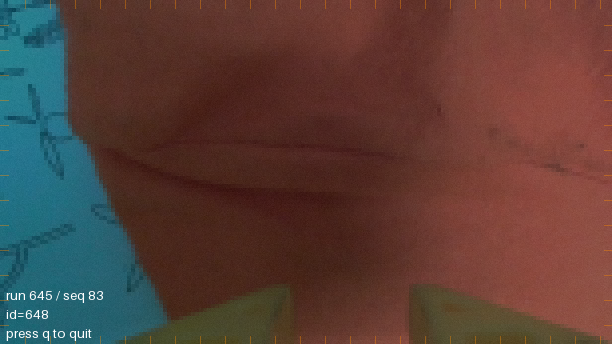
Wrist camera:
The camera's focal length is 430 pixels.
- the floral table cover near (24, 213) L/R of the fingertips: Left
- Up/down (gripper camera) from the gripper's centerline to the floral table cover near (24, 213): Up
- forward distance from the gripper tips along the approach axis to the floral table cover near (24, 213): 1 centimetre
